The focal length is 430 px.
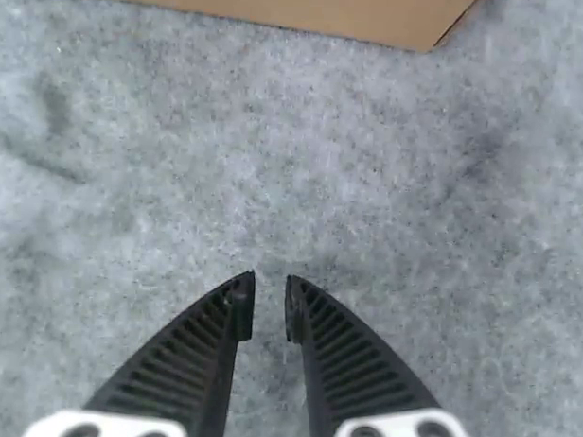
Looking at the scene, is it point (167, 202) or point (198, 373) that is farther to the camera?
point (167, 202)

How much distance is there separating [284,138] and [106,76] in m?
0.078

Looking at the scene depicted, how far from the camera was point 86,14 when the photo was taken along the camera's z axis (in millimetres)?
181

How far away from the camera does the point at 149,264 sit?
174 mm

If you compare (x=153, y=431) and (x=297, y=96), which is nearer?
(x=153, y=431)

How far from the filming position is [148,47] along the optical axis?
0.182 meters

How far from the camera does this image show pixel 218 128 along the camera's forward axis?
182 mm

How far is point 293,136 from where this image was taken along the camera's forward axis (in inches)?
7.25

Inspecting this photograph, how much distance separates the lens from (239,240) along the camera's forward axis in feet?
0.585

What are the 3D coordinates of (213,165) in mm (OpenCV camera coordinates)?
(-33, -22, 180)

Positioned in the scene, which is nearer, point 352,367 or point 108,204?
point 352,367

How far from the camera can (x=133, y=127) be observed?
0.589ft

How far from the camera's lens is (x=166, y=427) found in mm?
73

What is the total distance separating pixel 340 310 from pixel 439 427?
41mm

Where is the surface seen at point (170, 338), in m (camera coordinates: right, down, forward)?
(-0.028, 0.028, 0.100)

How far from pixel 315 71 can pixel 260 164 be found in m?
0.048

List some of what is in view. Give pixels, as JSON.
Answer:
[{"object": "cardboard box", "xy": [303, 10]}]
